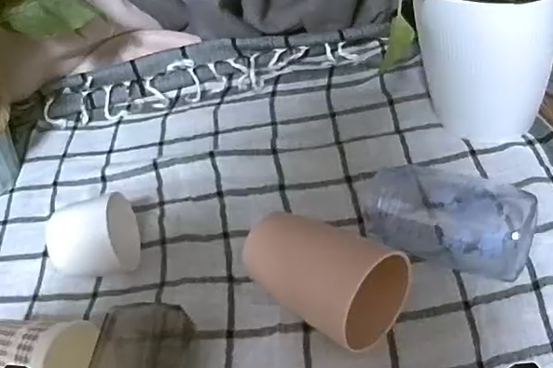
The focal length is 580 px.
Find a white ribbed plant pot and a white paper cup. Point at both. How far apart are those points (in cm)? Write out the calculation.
White ribbed plant pot: at (485, 54), depth: about 45.2 cm
White paper cup: at (97, 235), depth: about 45.0 cm
Gap across the image: about 35.6 cm
Depth gap = 45.2 - 45.0 = 0.2 cm
Total distance = sqrt(gap across the image^2 + depth gap^2) = sqrt(35.6^2 + 0.2^2) = 35.6 cm
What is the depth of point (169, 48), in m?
0.680
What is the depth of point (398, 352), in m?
0.390
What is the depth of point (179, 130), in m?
0.631
